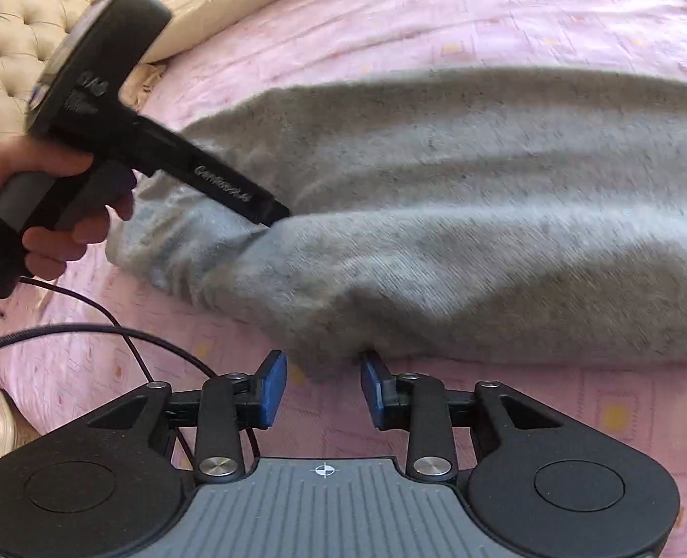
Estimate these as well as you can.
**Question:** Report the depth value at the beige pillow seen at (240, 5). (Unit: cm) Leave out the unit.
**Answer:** 56.7

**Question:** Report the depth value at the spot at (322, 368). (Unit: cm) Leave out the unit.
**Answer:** 16.2

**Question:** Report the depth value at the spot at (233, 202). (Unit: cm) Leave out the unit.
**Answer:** 19.7

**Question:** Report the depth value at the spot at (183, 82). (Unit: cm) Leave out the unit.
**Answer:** 58.4

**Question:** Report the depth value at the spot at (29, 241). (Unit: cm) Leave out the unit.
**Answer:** 14.9

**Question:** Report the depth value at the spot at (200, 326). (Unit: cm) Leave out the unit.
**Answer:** 25.3

